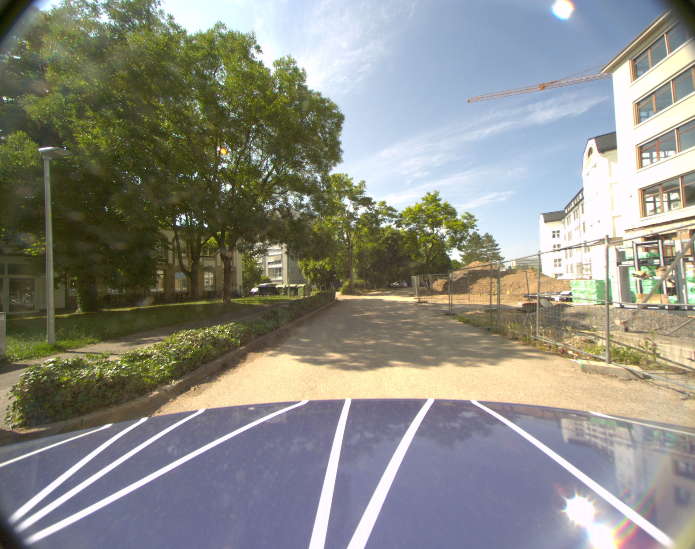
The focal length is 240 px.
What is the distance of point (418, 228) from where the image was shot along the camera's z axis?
1196 inches

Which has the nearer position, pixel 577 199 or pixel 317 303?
pixel 317 303

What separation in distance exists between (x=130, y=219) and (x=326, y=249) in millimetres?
8712

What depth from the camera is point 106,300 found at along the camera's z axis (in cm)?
1948

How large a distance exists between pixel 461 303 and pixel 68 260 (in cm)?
2055

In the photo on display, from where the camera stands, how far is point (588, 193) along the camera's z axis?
35.6 metres

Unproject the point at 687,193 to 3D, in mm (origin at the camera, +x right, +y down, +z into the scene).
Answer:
(29981, -7357, 21607)

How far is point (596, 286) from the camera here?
42.7 ft

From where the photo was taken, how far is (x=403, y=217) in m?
29.1

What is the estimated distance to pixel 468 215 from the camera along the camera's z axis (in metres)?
26.3

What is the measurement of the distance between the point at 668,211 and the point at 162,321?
34418mm

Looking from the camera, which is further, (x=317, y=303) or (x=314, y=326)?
(x=317, y=303)

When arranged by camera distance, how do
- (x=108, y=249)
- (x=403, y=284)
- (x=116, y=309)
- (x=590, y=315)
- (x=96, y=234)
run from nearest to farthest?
1. (x=590, y=315)
2. (x=96, y=234)
3. (x=108, y=249)
4. (x=116, y=309)
5. (x=403, y=284)

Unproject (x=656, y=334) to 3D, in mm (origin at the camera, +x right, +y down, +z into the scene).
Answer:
(7426, 1386, 5890)

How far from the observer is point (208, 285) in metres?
28.0

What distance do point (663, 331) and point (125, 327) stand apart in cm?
1575

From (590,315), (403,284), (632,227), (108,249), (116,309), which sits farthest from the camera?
(403,284)

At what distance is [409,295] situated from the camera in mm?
24697

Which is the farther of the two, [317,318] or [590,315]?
[317,318]

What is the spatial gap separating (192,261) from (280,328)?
1770 cm

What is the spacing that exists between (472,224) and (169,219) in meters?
27.2

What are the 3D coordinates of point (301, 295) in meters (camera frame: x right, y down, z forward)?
(-5.02, 1.92, 25.71)

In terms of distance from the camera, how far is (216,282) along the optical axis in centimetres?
2819
